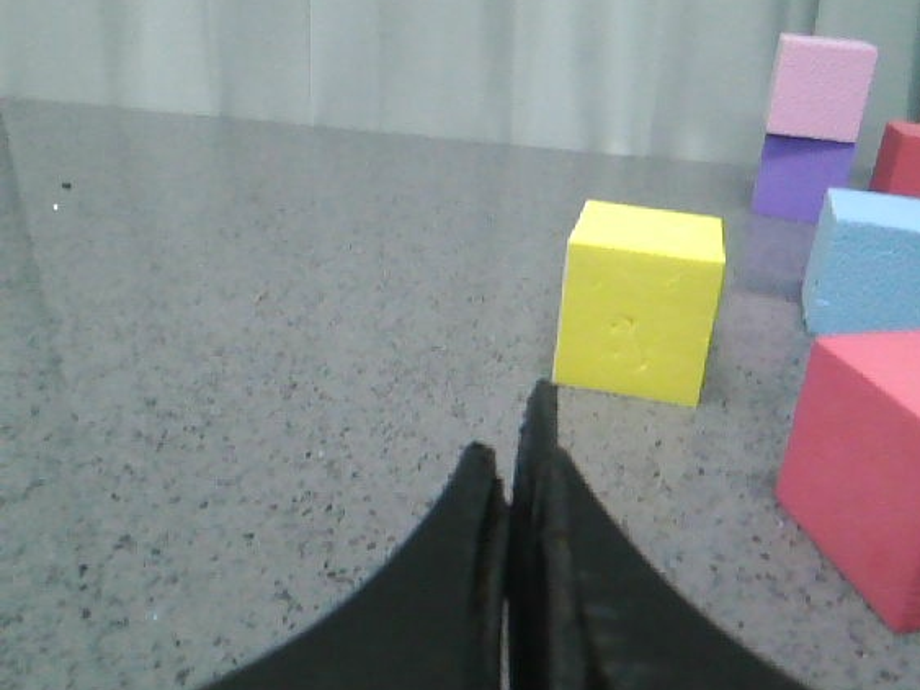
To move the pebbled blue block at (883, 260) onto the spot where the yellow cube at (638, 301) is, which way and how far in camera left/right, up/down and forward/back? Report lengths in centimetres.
Left: 12.4 cm, down: 2.1 cm, back: 6.8 cm.
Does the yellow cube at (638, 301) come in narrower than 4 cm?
No.
